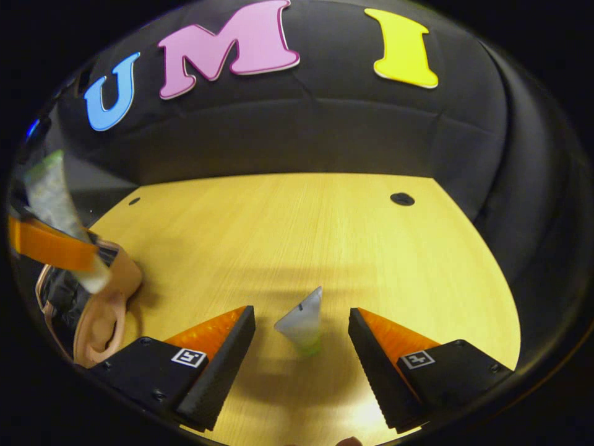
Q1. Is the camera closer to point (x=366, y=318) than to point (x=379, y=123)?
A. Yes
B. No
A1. A

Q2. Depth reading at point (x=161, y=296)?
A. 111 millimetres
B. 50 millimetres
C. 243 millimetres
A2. C

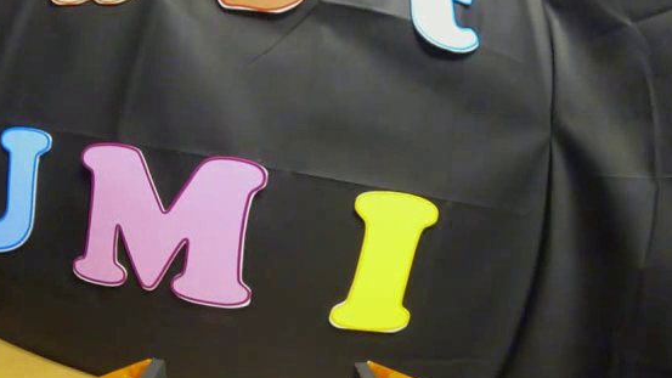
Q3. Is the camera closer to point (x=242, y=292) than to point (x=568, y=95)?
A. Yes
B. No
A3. A

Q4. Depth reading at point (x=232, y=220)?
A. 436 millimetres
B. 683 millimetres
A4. B

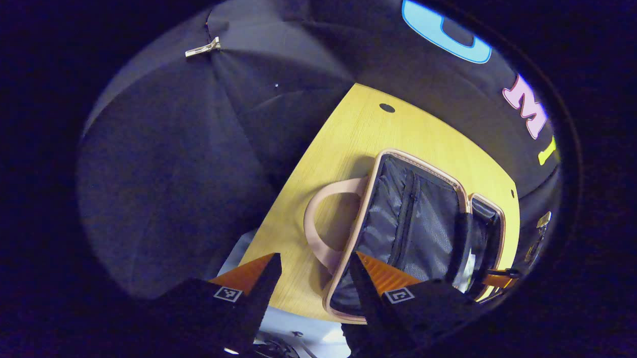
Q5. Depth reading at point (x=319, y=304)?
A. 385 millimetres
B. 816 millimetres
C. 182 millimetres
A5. C

